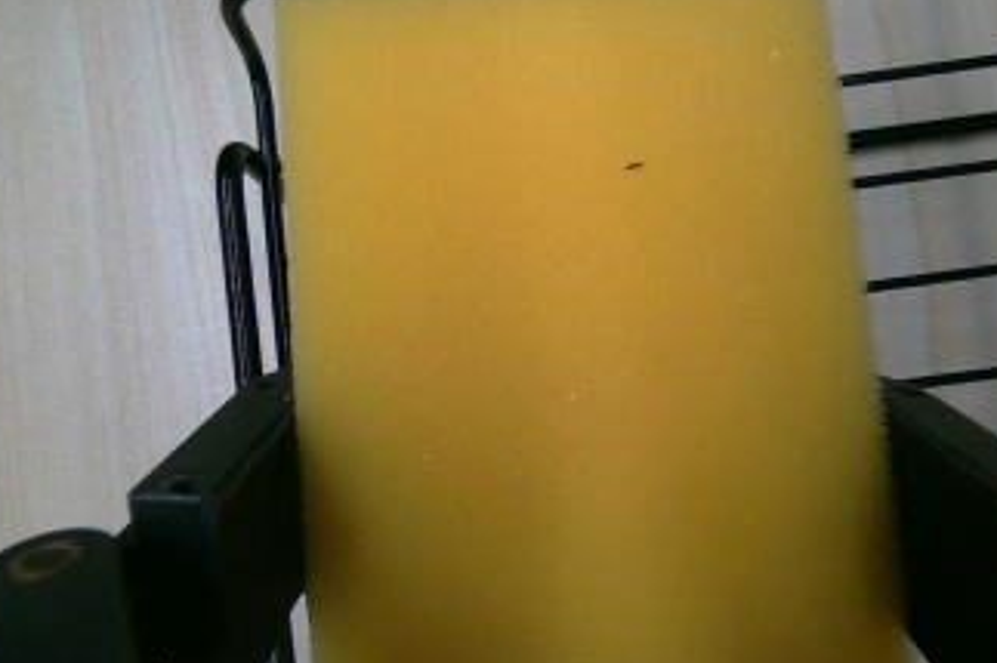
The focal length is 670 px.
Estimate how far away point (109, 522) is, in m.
0.15
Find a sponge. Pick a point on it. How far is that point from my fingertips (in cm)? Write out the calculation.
Where the fingertips would meet: pixel (560, 402), depth ≈ 11.2 cm
Sponge: pixel (572, 353), depth ≈ 6.9 cm
Ahead = object depth − fingertip depth = 6.9 − 11.2 = -4.3 cm
Right of the fingertips ≈ -0.2 cm
Down from the fingertips ≈ -0.8 cm
Total distance = √(ahead² + right² + down²) = √((-4.3)² + (-0.2)² + (-0.8)²) = 4.4 cm
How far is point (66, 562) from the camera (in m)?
0.06
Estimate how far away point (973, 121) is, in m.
0.15
